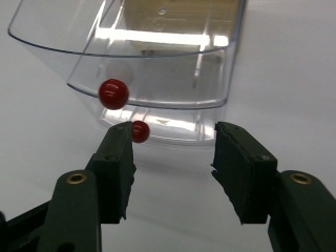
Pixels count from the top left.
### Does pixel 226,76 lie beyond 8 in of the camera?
Yes

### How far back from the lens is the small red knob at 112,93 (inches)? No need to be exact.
5

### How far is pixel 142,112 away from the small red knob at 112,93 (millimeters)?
108

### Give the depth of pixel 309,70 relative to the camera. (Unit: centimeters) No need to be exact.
25

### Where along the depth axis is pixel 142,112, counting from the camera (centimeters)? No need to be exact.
23

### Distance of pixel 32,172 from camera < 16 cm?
No

